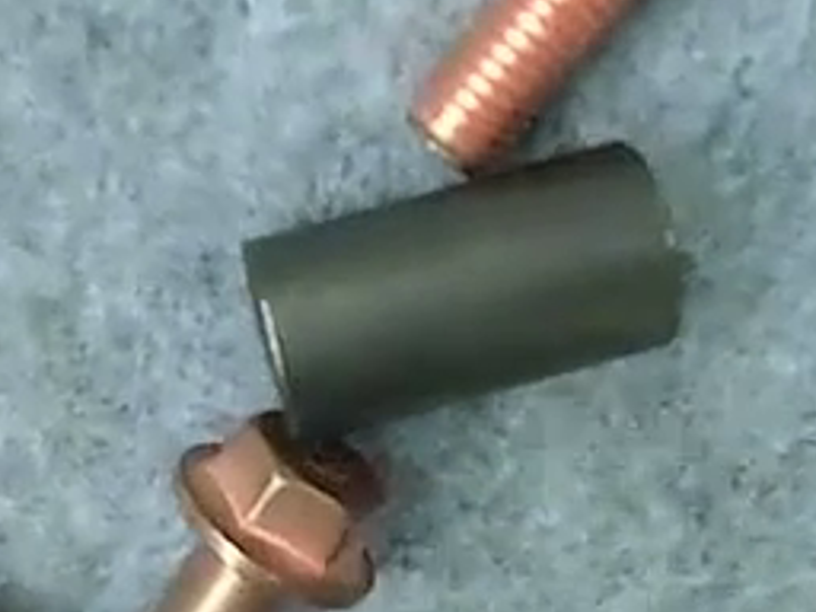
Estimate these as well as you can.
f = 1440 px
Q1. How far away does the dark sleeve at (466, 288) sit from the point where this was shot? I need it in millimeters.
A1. 115 mm

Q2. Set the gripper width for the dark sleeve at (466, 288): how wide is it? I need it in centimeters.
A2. 1.8 cm

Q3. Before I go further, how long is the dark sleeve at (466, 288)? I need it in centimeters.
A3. 3.4 cm

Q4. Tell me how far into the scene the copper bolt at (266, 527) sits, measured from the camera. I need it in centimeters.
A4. 12.2 cm

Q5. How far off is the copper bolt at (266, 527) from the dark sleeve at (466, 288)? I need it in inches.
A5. 1.0 in

